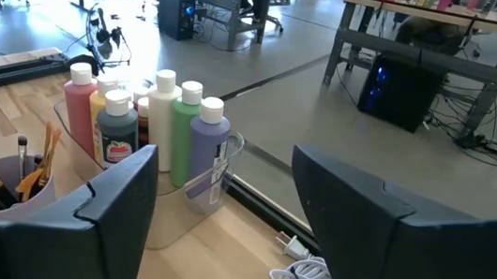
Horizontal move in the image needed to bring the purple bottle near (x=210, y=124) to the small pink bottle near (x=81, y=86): left.
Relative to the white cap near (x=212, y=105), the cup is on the left in the image.
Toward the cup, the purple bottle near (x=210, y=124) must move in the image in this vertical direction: down.
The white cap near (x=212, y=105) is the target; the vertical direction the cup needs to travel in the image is up.
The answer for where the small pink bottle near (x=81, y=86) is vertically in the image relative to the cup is up.
